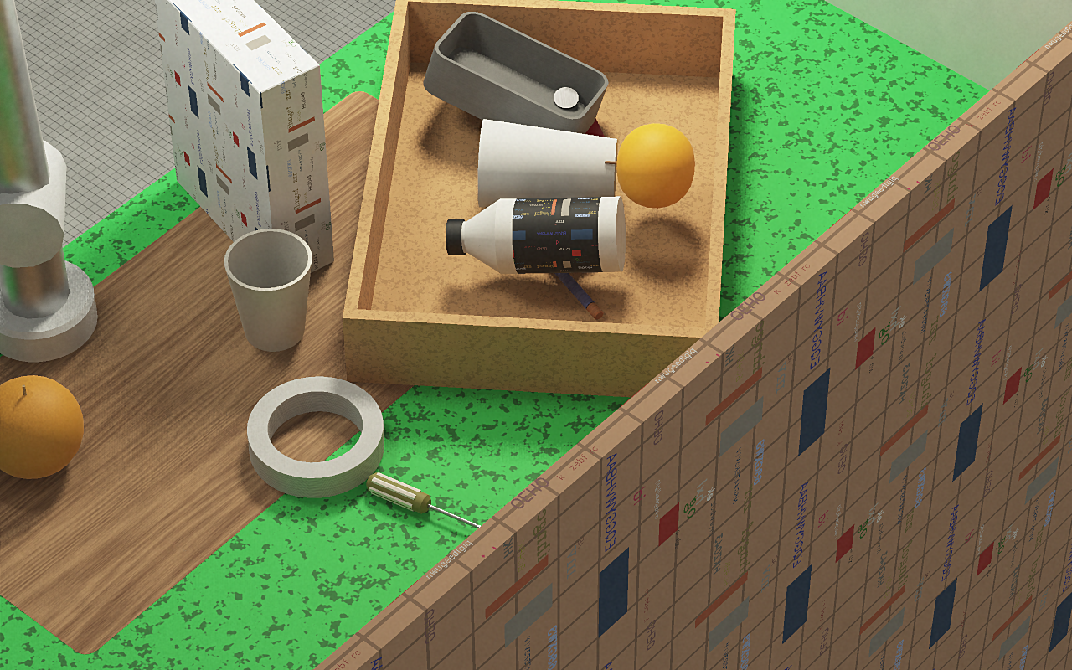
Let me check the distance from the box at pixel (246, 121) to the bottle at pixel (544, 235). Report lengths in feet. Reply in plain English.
The straight-line distance between the box at pixel (246, 121) and the bottle at pixel (544, 235) is 0.9 ft.
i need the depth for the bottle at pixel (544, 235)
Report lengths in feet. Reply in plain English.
The depth of the bottle at pixel (544, 235) is 8.4 ft.
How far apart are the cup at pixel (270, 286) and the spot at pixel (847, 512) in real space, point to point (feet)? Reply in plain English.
The straight-line distance between the cup at pixel (270, 286) and the spot at pixel (847, 512) is 1.7 ft.
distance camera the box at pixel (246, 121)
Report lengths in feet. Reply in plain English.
Seen from the camera, the box at pixel (246, 121) lies at a depth of 8.3 ft.
